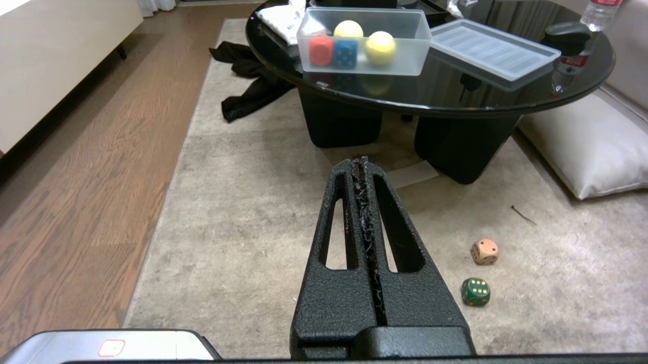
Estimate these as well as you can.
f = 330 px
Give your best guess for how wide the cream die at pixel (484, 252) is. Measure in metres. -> Best guess: 0.064 metres.
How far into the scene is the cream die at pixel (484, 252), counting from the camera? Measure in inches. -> Somewhere near 31.3 inches.
